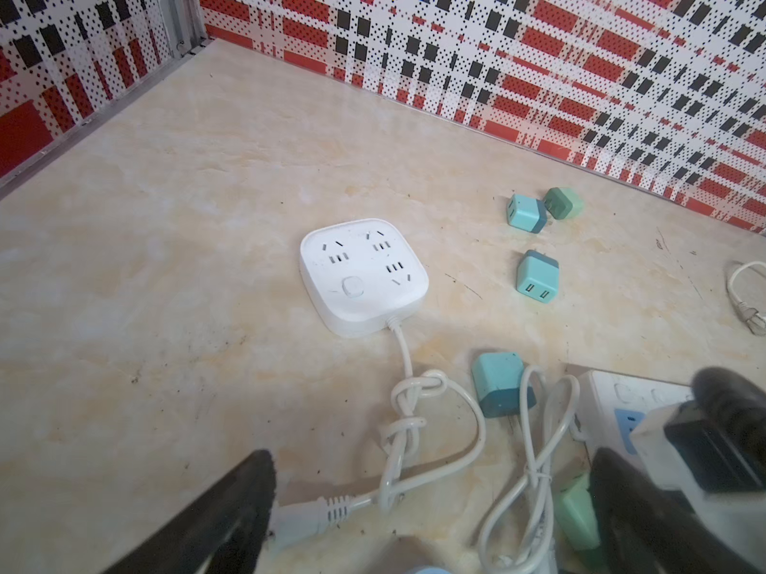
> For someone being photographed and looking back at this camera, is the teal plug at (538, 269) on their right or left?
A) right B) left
B)
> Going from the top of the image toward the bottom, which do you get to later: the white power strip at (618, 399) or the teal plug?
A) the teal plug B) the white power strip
B)
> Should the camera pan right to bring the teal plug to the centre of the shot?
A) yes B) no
A)
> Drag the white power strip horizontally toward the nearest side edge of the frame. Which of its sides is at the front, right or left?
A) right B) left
A)
